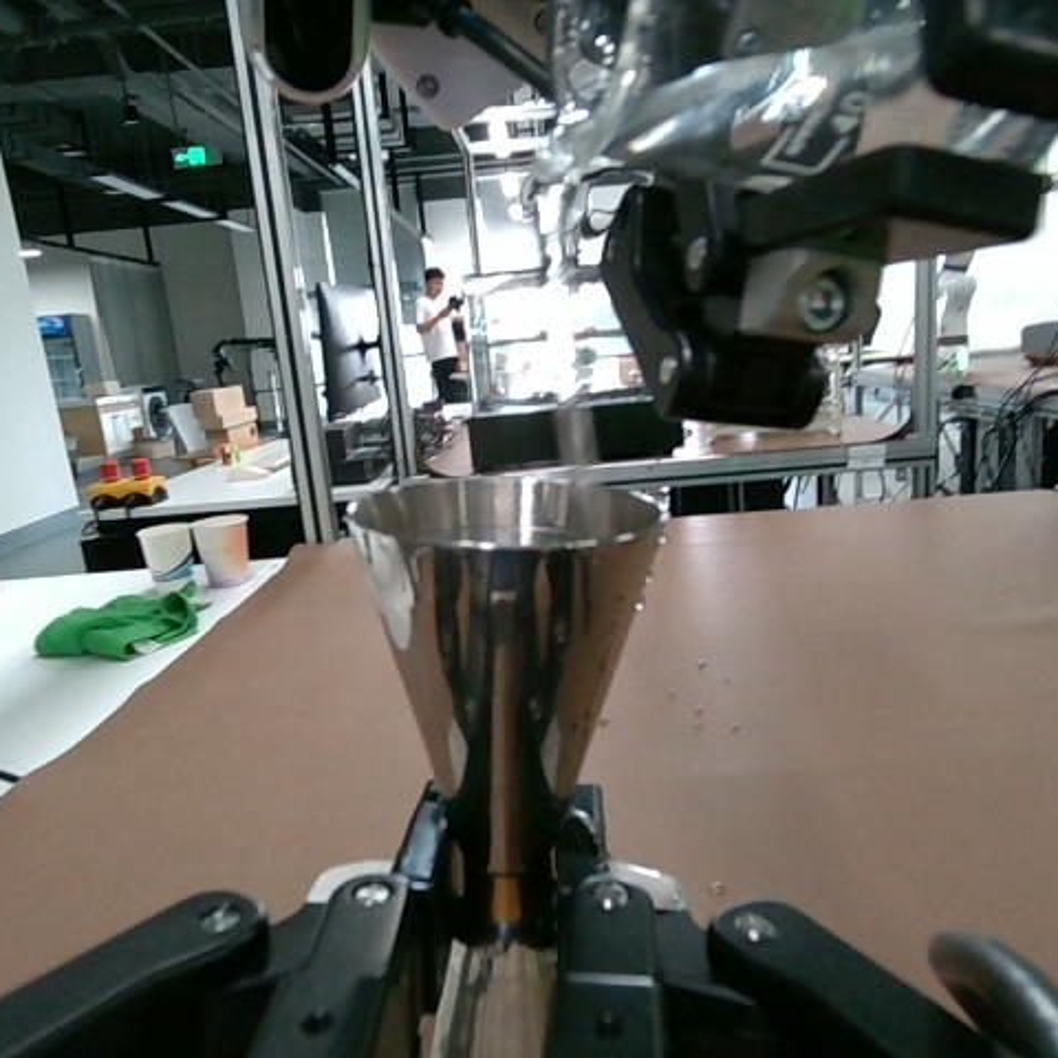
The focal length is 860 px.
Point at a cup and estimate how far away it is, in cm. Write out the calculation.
Position in the image: (221, 538)
Edges: (218, 516), (228, 585)
Span in the image = √((228 − 218)² + (585 − 516)²) = 70 px
Real span ≈ 9.6 cm
Distance = focal length × real span / span in the image = 860 × 9.6 / 70 = 117.9 cm
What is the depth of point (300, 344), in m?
1.221
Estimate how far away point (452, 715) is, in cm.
11.5
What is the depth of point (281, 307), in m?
1.201
